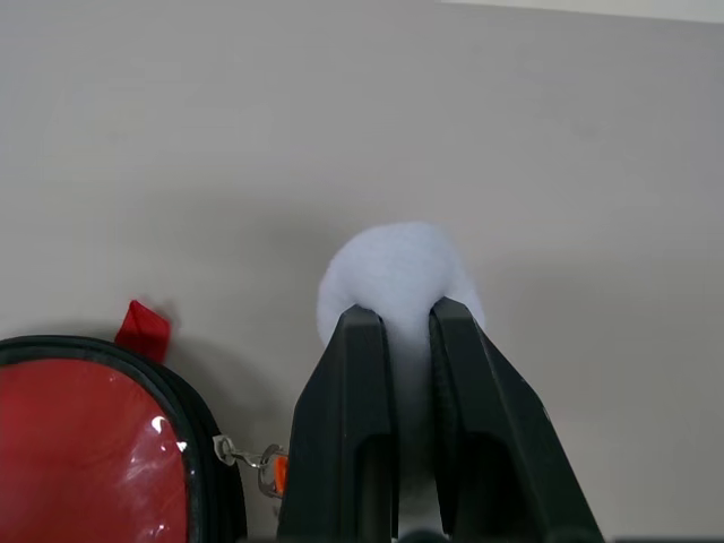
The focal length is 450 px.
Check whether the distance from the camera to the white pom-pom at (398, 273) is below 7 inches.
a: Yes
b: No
a: Yes

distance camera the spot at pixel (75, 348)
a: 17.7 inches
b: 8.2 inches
b: 8.2 inches

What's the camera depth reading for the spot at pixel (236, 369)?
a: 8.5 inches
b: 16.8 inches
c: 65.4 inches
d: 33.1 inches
a: 8.5 inches

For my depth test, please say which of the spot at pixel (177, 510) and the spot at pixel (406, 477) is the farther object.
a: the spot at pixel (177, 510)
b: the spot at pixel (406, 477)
a: the spot at pixel (177, 510)

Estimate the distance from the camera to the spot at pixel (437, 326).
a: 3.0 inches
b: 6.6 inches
a: 3.0 inches

